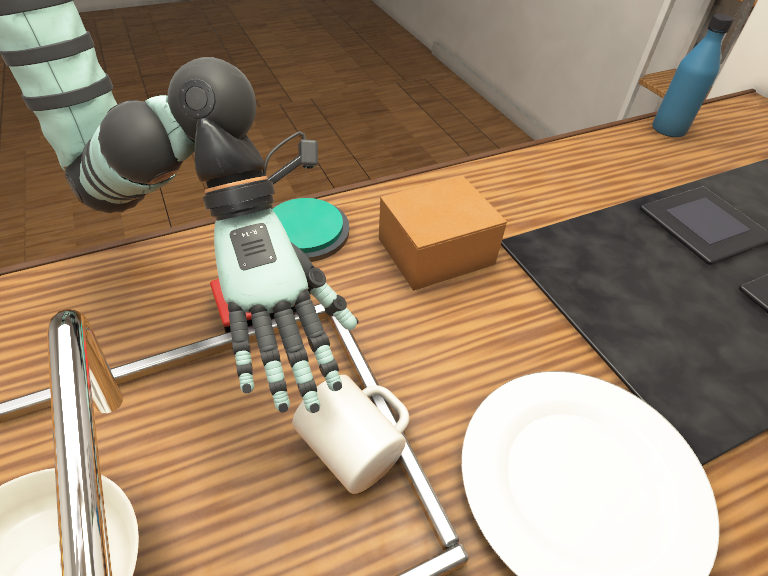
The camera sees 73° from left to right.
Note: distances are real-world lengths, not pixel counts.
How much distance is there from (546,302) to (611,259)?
0.144 m

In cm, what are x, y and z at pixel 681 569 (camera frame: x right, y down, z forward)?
(27.9, 26.4, 48.3)

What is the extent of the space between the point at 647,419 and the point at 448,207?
0.367 metres

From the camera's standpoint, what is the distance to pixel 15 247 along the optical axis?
2015 mm

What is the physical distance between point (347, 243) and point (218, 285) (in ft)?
0.698

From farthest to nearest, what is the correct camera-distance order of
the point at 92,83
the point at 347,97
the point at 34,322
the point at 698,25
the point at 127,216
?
the point at 347,97, the point at 127,216, the point at 698,25, the point at 34,322, the point at 92,83

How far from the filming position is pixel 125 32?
135.07 inches

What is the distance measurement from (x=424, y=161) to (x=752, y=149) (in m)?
1.629

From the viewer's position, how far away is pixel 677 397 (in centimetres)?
62.2

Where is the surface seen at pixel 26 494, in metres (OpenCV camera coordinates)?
(-0.337, 0.195, 0.486)

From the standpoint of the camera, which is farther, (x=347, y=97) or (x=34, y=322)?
(x=347, y=97)

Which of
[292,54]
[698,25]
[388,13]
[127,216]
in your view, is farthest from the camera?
[388,13]

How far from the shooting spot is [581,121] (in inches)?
94.18

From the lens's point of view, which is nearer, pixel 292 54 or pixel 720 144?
pixel 720 144

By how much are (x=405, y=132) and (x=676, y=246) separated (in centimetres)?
206.8

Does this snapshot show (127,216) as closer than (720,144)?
No

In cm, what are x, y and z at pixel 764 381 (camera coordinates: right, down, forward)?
(47.5, 11.7, 64.3)

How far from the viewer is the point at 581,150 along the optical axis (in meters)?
1.004

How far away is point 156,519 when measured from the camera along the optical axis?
0.511 meters

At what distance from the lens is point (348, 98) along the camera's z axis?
2932mm

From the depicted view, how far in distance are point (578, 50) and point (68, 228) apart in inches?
90.84

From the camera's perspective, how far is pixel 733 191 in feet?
3.012

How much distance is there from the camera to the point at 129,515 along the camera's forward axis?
1.520ft
